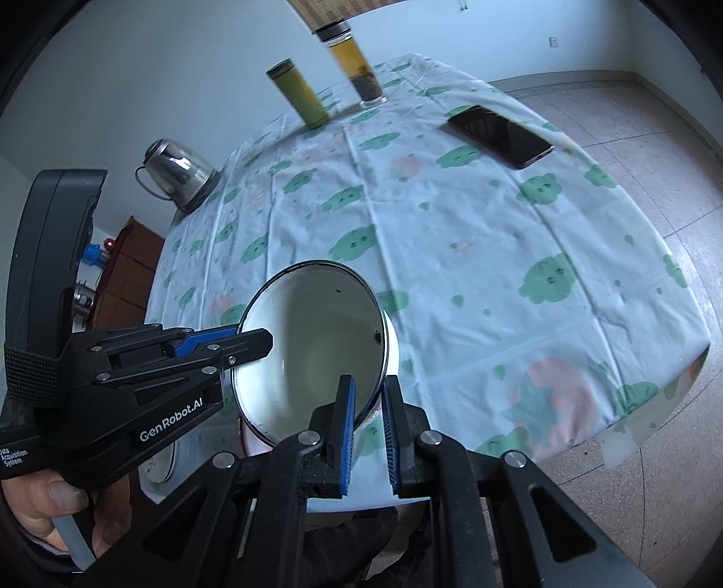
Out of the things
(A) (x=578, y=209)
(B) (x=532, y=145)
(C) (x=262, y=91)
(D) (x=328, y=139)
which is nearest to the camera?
(A) (x=578, y=209)

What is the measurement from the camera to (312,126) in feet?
1.722

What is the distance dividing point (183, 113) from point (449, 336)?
2.188 meters

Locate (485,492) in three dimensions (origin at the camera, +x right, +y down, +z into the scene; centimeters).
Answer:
(3.6, 5.4, 6.4)

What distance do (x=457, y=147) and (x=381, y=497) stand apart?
432mm

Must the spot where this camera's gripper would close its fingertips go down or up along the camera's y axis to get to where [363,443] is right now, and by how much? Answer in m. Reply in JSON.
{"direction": "down", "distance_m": 0.086}

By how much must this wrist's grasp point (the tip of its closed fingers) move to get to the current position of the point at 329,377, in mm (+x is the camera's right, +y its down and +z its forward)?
(-23, 6, 45)

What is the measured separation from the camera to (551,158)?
257mm

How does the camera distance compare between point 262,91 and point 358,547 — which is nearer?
point 358,547

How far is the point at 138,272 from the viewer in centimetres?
179.5

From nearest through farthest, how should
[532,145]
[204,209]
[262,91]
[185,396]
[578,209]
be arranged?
[185,396] < [578,209] < [532,145] < [204,209] < [262,91]

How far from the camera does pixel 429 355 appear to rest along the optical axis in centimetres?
24.5

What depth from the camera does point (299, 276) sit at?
6.67 inches

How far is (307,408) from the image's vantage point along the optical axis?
168 mm

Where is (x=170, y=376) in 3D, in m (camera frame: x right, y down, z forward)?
(-0.083, 0.028, 0.096)

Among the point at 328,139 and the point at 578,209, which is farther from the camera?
the point at 328,139

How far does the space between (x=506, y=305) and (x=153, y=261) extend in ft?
9.044

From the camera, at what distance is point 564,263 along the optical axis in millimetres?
215

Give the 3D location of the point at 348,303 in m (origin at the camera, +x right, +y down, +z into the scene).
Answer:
(-0.010, -0.005, 0.171)

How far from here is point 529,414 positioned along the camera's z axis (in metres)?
0.188

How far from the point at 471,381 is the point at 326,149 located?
0.466 m

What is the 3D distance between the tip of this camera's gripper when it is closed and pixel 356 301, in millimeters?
57

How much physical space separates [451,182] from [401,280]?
0.147m

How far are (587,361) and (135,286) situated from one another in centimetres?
263.8

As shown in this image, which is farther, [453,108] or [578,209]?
[453,108]

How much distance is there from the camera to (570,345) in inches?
7.51

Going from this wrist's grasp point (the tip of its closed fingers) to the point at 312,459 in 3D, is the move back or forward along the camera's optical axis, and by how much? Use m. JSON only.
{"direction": "back", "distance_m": 0.055}
